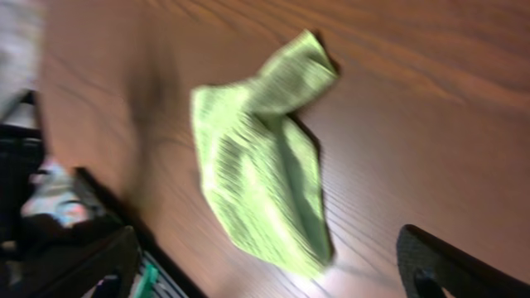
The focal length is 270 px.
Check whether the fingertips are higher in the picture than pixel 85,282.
Yes.
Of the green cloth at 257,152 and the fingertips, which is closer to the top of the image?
The green cloth at 257,152 is closer to the top edge than the fingertips.
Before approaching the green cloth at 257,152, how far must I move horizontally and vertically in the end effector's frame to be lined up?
It's 8 millimetres to the left and 60 millimetres down in the gripper's frame.
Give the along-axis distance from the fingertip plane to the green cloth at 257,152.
202 millimetres or so.
